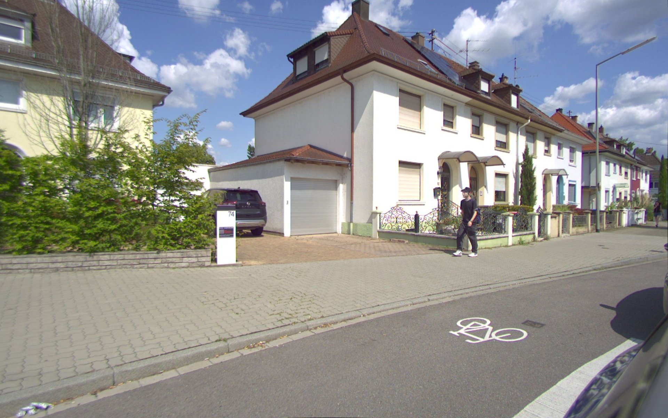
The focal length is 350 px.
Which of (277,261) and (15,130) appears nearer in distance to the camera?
(277,261)

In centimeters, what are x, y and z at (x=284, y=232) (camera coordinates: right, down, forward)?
(-162, 94, 1247)

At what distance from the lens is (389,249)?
32.1 feet

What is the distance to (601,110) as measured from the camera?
17687 mm

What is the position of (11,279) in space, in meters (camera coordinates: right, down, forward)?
(-5.05, 1.14, 5.48)

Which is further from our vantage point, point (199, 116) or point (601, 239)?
point (601, 239)

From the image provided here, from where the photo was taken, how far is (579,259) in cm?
902

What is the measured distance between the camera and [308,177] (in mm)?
13342

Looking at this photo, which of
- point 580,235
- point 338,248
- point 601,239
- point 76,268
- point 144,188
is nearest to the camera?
point 76,268

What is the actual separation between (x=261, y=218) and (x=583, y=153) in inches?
1141

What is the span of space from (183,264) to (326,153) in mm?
8820

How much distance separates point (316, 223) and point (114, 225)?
7.96m

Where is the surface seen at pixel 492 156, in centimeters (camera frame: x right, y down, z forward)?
(830, -238, 1760)

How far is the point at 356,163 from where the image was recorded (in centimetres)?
1354

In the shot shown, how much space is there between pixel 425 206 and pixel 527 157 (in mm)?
9444

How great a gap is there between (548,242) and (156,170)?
12093mm

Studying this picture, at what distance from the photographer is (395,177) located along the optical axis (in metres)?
13.6

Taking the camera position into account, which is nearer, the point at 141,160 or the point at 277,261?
the point at 141,160

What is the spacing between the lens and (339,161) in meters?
13.4

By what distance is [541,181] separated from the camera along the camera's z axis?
22973 millimetres

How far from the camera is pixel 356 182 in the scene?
13.5 meters

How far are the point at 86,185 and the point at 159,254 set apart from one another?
1.93 m

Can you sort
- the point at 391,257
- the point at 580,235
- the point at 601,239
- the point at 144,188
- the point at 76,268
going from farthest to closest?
the point at 580,235, the point at 601,239, the point at 391,257, the point at 144,188, the point at 76,268
